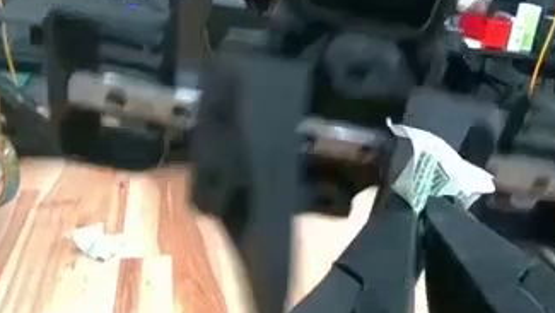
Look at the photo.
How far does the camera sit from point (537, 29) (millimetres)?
2507 mm

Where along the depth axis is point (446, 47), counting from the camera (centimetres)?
17.1 cm

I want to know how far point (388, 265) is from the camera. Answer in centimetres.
7.4 cm

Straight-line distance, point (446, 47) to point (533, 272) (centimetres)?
11.6 cm

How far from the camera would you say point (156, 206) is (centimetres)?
63.1 cm

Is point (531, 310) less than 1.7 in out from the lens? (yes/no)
No

